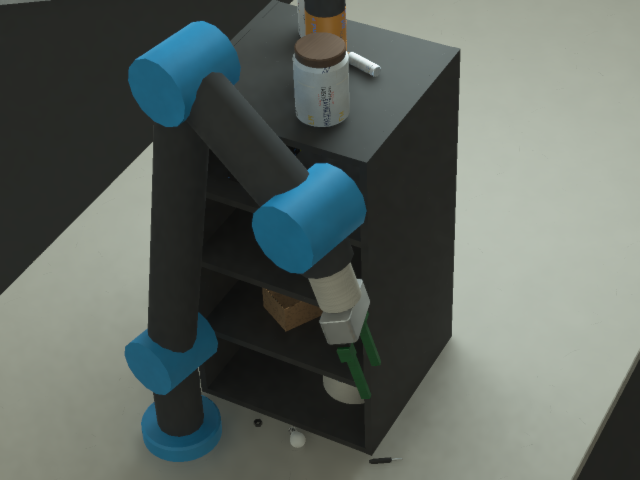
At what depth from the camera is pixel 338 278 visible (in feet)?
6.582

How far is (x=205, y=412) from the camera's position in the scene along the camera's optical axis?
8.435ft

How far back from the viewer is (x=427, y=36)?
3475mm

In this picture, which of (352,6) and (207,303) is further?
(352,6)

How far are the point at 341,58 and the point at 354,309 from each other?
35.8 centimetres

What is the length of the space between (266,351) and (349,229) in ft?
1.878

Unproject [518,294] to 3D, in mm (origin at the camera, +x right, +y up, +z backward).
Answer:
(364, -100, -2816)

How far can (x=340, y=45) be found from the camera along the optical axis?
214.8 cm

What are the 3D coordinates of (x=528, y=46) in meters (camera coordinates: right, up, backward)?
(0.465, 0.432, -3.431)

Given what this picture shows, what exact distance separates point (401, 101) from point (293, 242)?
1.303 ft

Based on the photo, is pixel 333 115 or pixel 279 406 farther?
pixel 279 406

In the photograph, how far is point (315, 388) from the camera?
263.6 centimetres

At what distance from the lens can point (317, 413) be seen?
2.592m

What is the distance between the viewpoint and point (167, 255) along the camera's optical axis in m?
2.238

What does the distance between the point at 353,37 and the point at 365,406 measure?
58.6 centimetres

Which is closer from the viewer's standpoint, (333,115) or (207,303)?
(333,115)

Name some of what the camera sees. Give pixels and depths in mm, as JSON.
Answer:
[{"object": "marker", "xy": [363, 64], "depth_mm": 2292}, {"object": "bulb", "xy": [296, 438], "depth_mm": 2535}]

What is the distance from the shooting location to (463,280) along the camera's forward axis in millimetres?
2850
